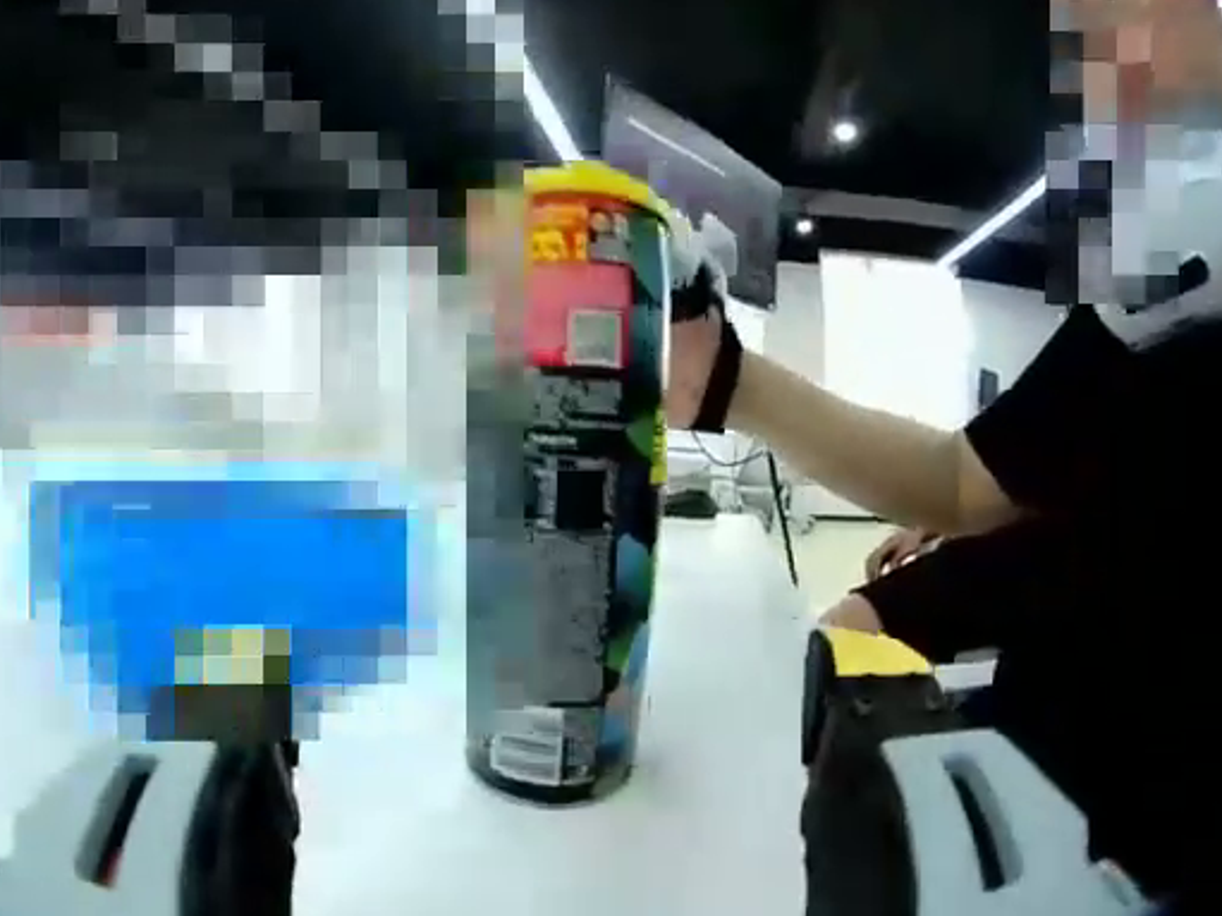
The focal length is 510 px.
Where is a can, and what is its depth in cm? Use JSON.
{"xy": [563, 558], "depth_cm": 14.4}
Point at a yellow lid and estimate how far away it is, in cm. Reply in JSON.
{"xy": [577, 175], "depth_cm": 14.7}
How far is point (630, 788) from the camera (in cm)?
14.8
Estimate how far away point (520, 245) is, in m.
0.150
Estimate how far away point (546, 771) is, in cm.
13.9
